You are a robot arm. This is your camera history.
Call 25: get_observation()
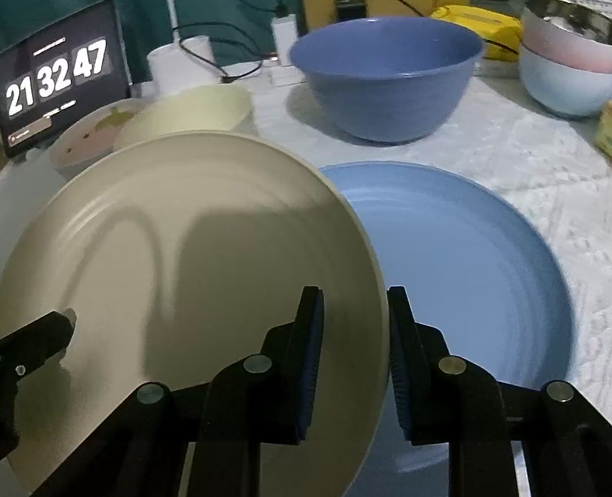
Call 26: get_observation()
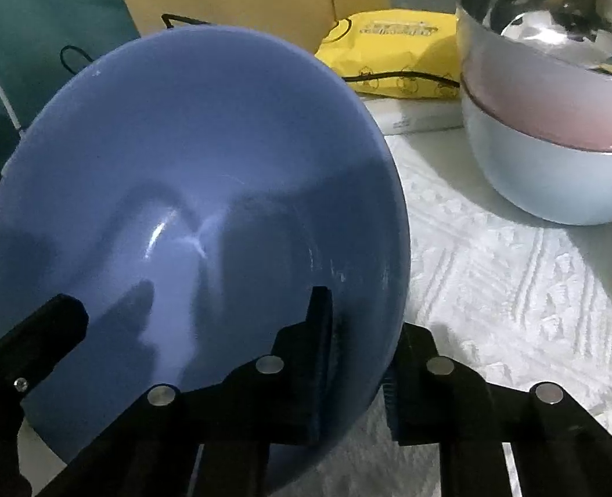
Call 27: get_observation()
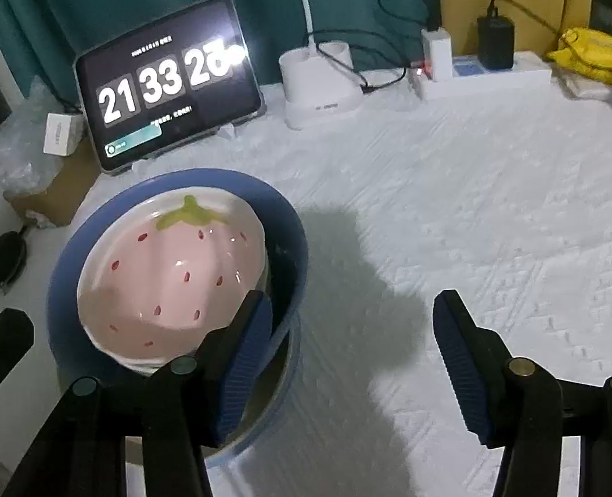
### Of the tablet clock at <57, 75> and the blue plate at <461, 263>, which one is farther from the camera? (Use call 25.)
Between the tablet clock at <57, 75> and the blue plate at <461, 263>, the one that lies farther from the camera is the tablet clock.

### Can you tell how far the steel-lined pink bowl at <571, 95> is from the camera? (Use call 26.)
The z-distance from the camera to the steel-lined pink bowl at <571, 95> is 8.2 cm.

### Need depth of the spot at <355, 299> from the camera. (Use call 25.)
The distance between the lens and the spot at <355, 299> is 12.6 cm.

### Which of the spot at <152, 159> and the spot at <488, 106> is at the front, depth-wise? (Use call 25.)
Looking at the spot at <152, 159> and the spot at <488, 106>, the camera sits closer to the spot at <152, 159>.

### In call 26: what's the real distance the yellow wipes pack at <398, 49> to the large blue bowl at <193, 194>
From the yellow wipes pack at <398, 49> to the large blue bowl at <193, 194> it is 16.1 cm.

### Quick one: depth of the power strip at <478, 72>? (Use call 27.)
From where the picture was taken, the power strip at <478, 72> is about 36.6 cm away.

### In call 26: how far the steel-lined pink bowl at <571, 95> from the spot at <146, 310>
Measured in 3D, the distance from the steel-lined pink bowl at <571, 95> to the spot at <146, 310> is 20.5 cm.

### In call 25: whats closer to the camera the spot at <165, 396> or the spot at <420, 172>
Between the spot at <165, 396> and the spot at <420, 172>, the lens is nearest to the spot at <165, 396>.

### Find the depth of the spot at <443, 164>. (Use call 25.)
The spot at <443, 164> lies at roughly 26.3 cm from the camera.

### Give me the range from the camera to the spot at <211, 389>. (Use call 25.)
From the lens, the spot at <211, 389> is about 7.3 cm away.

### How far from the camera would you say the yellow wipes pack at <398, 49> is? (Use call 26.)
Measured from the camera, the yellow wipes pack at <398, 49> is 20.6 cm away.

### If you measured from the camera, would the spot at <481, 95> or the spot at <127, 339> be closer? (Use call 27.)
The nearer to the camera, of the spot at <481, 95> and the spot at <127, 339>, is the spot at <127, 339>.

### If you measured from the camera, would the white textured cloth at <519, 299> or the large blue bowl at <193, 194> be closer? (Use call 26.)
Measured from the camera, the closer of the white textured cloth at <519, 299> and the large blue bowl at <193, 194> is the white textured cloth.

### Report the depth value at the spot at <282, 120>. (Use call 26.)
The spot at <282, 120> sits 14.1 cm from the camera.

